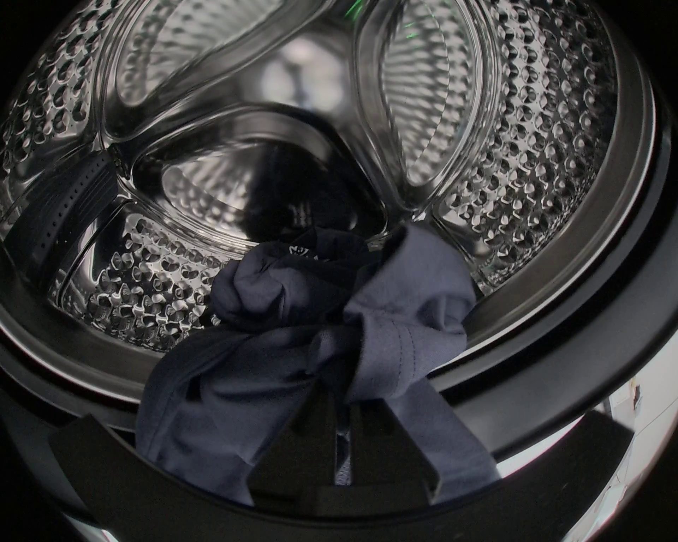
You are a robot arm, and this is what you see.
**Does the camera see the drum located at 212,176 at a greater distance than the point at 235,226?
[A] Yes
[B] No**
[B]

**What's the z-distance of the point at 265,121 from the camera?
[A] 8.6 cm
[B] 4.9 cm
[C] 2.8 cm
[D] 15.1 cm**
[D]

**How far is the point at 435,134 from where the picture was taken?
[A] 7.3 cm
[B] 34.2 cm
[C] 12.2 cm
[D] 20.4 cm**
[D]

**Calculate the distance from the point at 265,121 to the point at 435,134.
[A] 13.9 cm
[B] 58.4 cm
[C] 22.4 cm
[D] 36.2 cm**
[C]

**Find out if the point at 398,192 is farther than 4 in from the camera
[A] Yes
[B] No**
[A]

